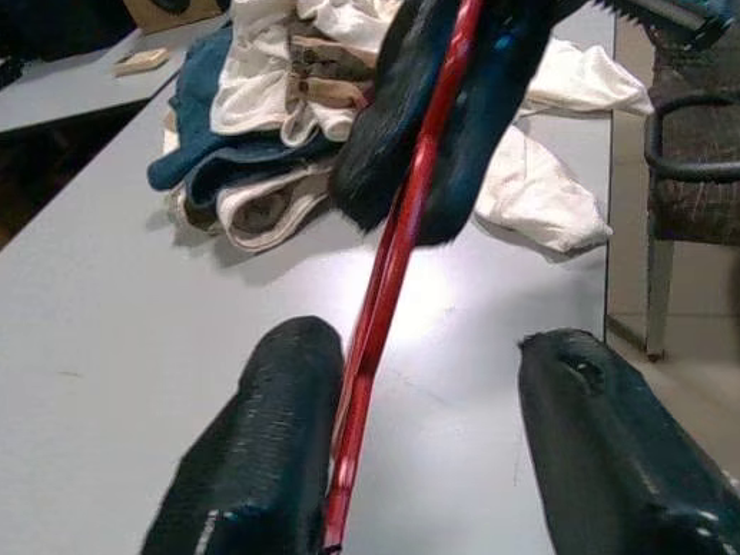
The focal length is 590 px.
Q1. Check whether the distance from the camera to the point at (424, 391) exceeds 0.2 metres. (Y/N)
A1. Y

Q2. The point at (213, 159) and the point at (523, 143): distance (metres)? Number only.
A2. 0.268

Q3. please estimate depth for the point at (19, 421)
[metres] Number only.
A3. 0.461

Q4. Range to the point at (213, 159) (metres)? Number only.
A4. 0.526

